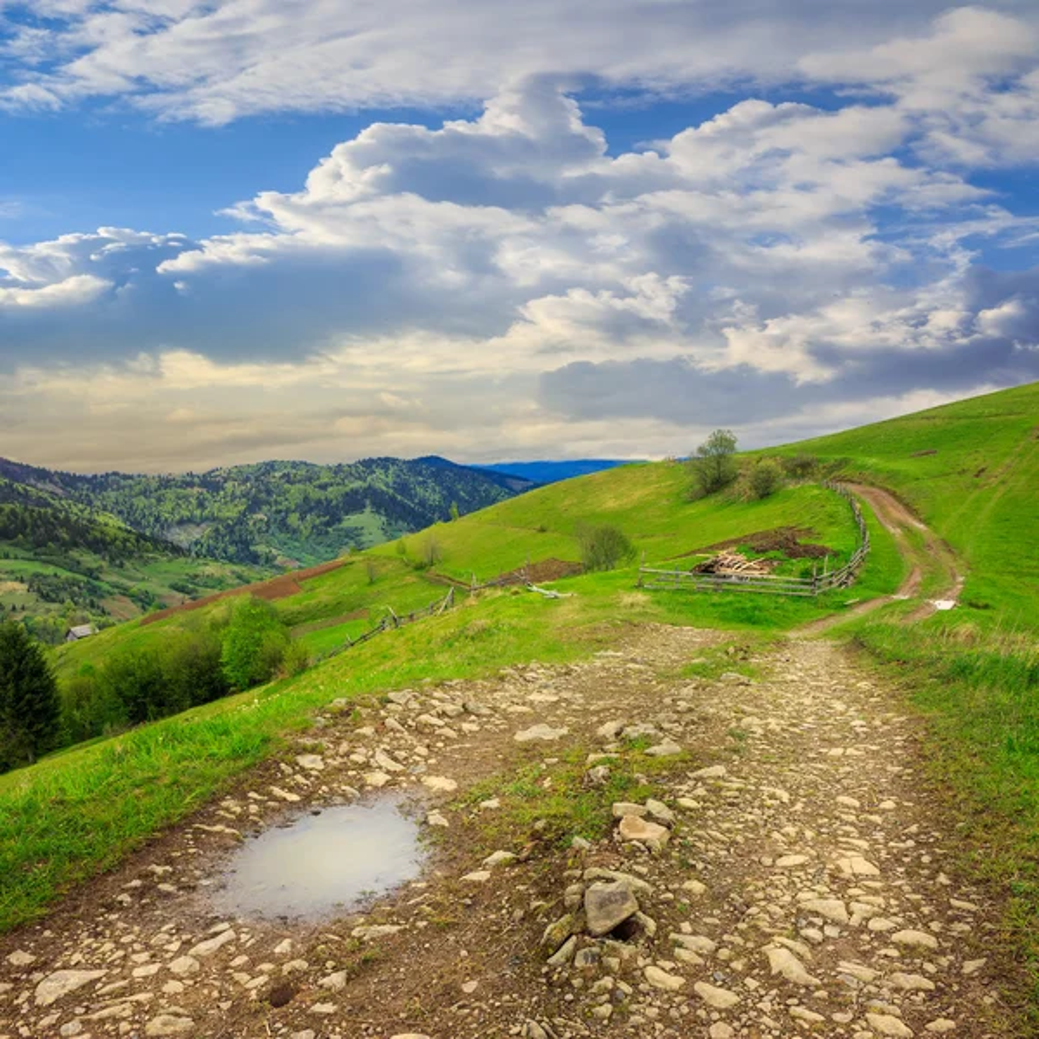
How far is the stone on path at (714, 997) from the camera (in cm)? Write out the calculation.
Endpoints: (693, 987), (739, 1002)
True size ≈ 40.8 cm
Size in the image = √((739 - 693)² + (1002 - 987)²) = 48 px
Focal length ≈ 620 px
Depth = focal length × true size / size in the image = 620 × 40.8 / 48 = 527.0 cm
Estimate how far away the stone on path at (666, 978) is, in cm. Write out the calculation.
Endpoints: (643, 971), (682, 987)
True size ≈ 37.4 cm
Size in the image = √((682 - 643)² + (987 - 971)²) = 42 px
Depth = focal length × true size / size in the image = 620 × 37.4 / 42 = 552.1 cm
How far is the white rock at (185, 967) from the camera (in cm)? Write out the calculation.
Endpoints: (168, 966), (199, 966)
True size ≈ 29.4 cm
Size in the image = 199 - 168 = 31 px
Depth = focal length × true size / size in the image = 620 × 29.4 / 31 = 588.0 cm
